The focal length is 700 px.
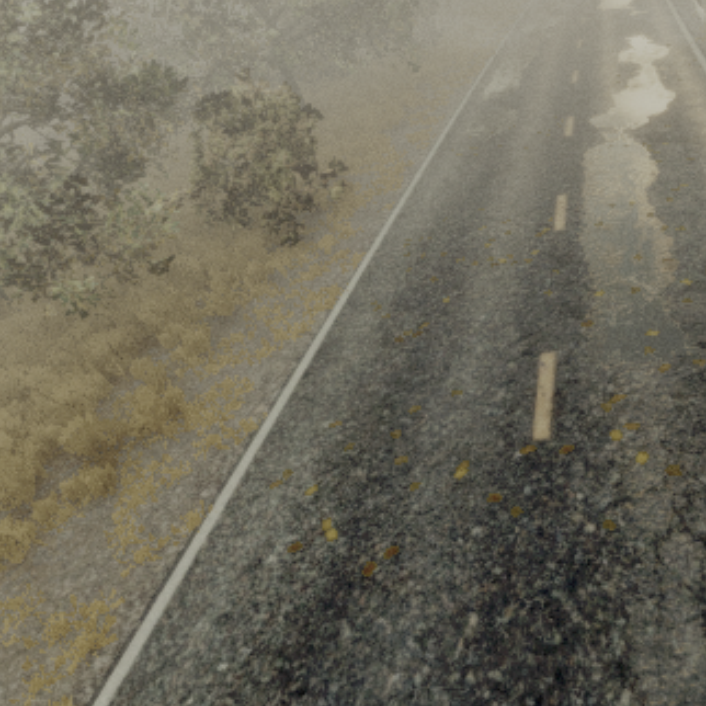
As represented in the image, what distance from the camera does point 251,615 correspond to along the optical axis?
696cm

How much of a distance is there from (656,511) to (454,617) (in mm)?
1934

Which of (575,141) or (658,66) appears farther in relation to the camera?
(658,66)

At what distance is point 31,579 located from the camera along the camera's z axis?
29.1 ft

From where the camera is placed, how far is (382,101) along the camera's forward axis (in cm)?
2377

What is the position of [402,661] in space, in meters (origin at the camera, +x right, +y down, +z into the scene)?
(0.44, 2.33, 5.92)

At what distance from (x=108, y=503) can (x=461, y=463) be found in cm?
463

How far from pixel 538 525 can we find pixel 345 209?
1086 cm

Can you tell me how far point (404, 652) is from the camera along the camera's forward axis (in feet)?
19.6

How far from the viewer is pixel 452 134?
18.3 metres

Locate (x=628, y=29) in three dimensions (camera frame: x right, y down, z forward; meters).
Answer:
(10.17, -11.94, 23.27)

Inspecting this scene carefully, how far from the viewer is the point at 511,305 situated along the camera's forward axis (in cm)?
971

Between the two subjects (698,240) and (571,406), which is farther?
(698,240)

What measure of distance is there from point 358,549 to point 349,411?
227 cm

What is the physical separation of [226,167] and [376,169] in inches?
160

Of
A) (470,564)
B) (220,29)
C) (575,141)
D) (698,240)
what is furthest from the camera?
(220,29)

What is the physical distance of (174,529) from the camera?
851 cm

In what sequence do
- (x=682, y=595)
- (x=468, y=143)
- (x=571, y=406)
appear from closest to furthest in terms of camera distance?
(x=682, y=595) < (x=571, y=406) < (x=468, y=143)

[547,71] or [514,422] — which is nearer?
[514,422]

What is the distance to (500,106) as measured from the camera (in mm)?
19194

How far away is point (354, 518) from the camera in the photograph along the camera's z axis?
7436 mm

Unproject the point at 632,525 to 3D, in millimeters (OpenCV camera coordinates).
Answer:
(2442, 1463, 6079)

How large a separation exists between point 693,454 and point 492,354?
9.85ft
